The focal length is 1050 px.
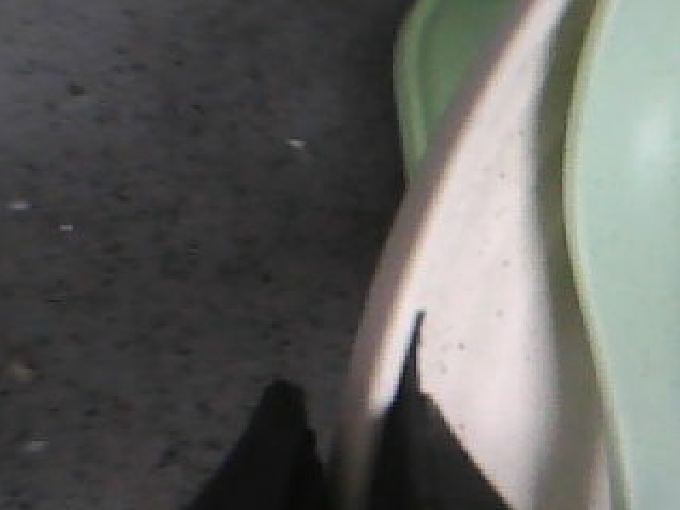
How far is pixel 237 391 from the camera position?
0.855 ft

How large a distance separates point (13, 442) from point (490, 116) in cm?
14.7

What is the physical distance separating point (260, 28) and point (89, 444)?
11.6 cm

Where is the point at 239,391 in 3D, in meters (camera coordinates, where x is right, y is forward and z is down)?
(-0.025, 0.261, 0.034)

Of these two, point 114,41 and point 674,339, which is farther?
point 114,41

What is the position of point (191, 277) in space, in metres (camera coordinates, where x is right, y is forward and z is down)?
(-0.036, 0.257, 0.005)

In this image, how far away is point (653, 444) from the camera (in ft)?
0.54

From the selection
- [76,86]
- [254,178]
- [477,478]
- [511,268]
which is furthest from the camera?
[254,178]

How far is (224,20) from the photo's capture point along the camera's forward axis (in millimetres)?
273

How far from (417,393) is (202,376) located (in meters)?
0.15

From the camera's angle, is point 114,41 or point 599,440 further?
point 114,41

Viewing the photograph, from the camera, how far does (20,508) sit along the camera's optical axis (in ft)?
0.75

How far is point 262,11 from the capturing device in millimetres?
279

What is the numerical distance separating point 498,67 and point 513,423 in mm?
54

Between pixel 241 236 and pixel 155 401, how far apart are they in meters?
0.05

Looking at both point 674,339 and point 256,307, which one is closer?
point 674,339

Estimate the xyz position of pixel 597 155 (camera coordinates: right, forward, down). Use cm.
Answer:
(3.7, 15.2, -1.5)

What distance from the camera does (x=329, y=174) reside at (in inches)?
11.22

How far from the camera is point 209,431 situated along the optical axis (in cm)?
25.5

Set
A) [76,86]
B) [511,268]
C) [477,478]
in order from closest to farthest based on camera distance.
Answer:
[477,478], [511,268], [76,86]

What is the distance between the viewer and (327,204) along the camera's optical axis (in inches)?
11.16

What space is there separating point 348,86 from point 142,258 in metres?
0.08

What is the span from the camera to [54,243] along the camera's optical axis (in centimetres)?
23.9
